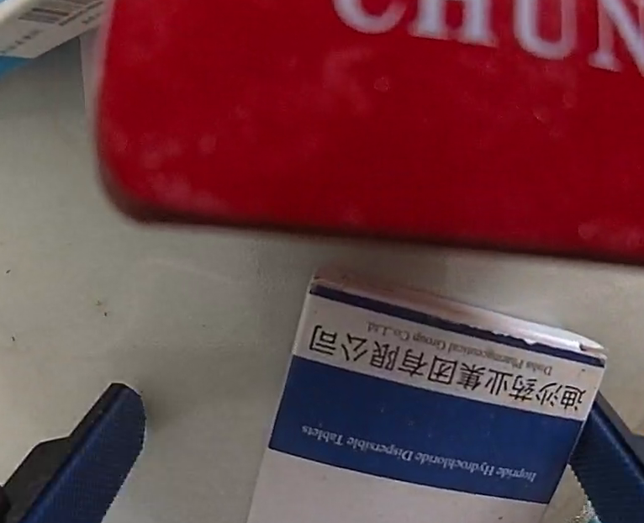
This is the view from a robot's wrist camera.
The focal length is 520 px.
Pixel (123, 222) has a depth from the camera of 11.4cm.
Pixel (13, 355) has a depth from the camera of 11.9cm.
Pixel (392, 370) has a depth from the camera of 9.4cm.
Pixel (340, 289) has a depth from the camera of 9.6cm.
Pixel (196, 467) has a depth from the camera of 11.9cm.
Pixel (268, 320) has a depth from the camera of 11.4cm.
